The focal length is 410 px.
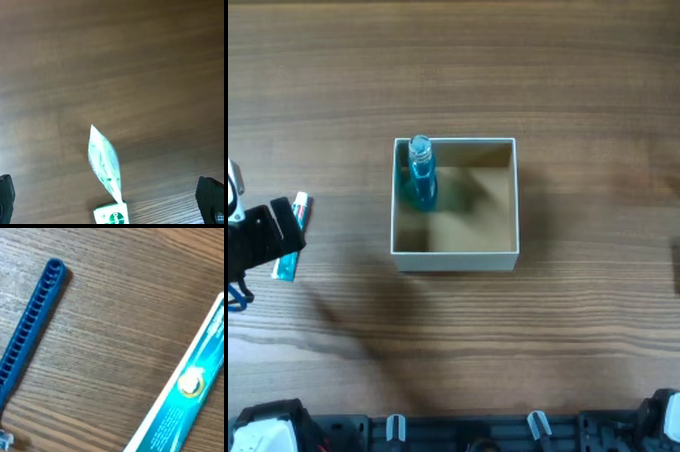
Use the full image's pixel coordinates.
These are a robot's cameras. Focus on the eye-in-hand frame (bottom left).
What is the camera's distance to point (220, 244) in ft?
0.845

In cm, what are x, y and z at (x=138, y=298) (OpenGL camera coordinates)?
(1.7, 2.5, -25.9)

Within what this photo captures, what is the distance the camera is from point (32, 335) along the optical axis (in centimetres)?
25.6

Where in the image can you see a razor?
(8, 357)

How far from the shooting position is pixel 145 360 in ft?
0.832

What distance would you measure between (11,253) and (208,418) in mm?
156

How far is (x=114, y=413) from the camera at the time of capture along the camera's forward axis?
0.252 meters

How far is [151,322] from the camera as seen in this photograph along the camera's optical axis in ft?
0.840

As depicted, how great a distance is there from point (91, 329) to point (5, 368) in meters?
0.055

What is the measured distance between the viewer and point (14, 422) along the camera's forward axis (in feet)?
0.845

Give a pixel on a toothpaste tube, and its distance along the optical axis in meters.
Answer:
[187,382], 0.233 meters

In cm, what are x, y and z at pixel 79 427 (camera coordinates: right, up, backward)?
(-1.9, -5.4, -25.3)

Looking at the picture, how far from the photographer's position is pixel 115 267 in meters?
0.262

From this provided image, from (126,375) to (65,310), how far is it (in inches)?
2.13

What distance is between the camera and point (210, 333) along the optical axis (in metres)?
0.233

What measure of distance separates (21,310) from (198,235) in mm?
118
